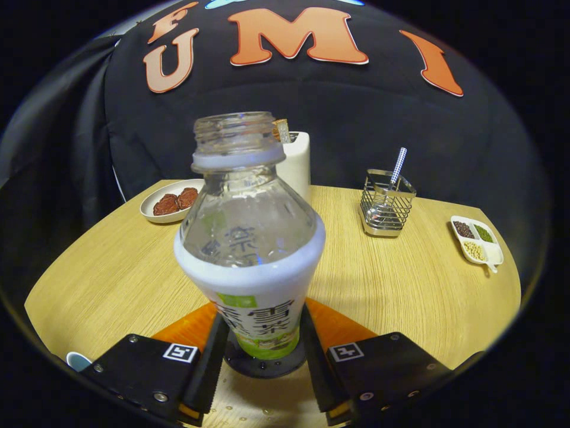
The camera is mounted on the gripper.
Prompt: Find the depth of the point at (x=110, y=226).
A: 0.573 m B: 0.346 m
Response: B

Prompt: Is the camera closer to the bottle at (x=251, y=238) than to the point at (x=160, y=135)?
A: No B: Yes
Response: B

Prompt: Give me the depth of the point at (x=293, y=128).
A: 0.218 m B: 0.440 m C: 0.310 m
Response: B

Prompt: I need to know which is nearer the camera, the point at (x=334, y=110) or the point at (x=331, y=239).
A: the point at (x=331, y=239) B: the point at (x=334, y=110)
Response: A

